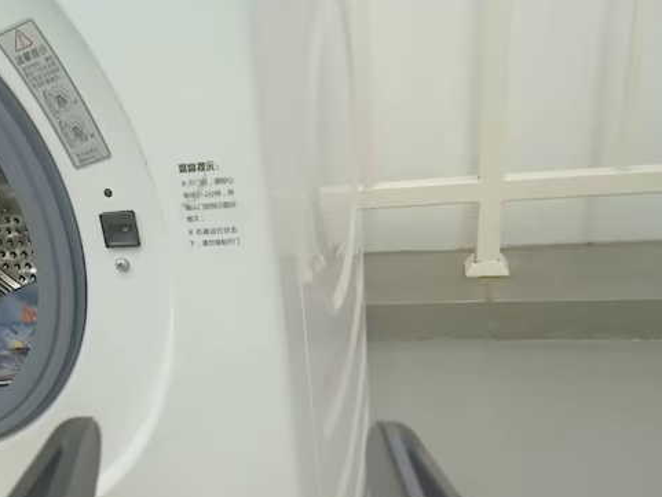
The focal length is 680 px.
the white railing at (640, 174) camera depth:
1.262 metres.
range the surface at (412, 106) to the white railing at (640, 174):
0.400 metres.
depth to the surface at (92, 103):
0.372 metres.
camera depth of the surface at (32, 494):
0.080 metres.
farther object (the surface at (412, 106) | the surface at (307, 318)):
The surface at (412, 106).
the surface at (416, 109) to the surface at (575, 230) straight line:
0.394 metres.
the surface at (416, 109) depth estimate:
1.347 metres.
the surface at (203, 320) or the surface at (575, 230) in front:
The surface at (203, 320).
